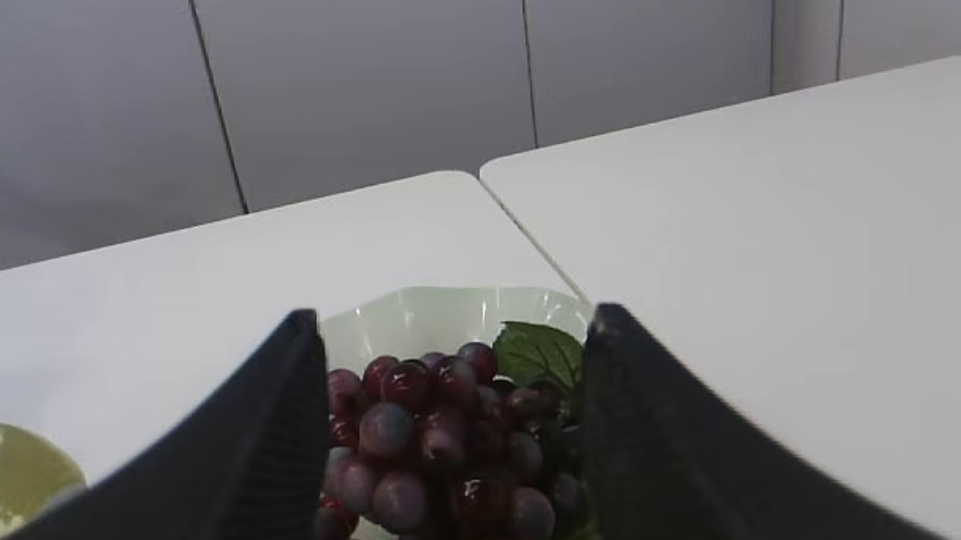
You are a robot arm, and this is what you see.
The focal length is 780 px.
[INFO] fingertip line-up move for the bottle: Left 110 millimetres, then down 79 millimetres
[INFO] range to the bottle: 196 millimetres
